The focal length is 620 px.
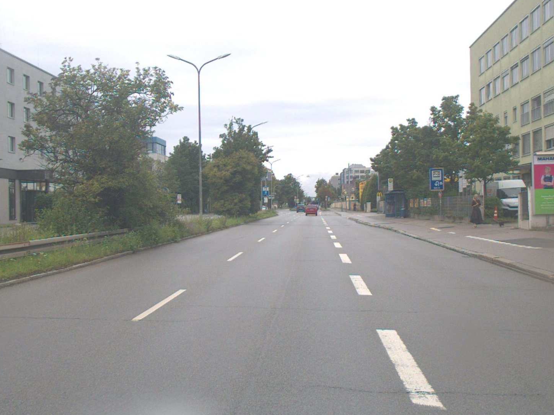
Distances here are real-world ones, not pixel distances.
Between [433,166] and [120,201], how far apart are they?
33.7 m

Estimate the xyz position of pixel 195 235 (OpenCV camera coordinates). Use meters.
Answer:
(-3.77, 1.24, 28.54)

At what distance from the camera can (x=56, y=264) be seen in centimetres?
1354

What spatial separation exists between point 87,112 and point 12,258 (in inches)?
340

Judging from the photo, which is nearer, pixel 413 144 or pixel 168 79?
pixel 168 79

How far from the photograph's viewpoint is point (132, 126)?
742 inches

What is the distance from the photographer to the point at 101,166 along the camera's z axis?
18.3 meters

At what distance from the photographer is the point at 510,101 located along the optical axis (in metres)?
59.9

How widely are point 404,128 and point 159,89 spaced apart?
1611 inches

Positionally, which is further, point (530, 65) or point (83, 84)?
point (530, 65)

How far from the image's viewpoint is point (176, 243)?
23974 mm

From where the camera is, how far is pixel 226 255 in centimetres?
1855

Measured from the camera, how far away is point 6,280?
11.2 m

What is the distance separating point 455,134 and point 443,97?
305 cm

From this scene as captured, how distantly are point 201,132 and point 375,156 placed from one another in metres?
37.6

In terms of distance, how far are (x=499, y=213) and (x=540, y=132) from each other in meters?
18.2

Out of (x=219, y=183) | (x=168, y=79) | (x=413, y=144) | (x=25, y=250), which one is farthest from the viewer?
(x=413, y=144)

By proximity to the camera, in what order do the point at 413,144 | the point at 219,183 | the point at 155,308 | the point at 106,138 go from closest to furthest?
the point at 155,308 → the point at 106,138 → the point at 219,183 → the point at 413,144

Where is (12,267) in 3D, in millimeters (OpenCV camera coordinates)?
(-5187, 1124, 11974)

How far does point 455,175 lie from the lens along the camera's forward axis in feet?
151

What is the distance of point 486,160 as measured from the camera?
3760 cm

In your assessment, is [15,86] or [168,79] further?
[15,86]

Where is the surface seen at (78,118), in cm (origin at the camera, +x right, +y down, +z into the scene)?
(-662, -282, 2041)
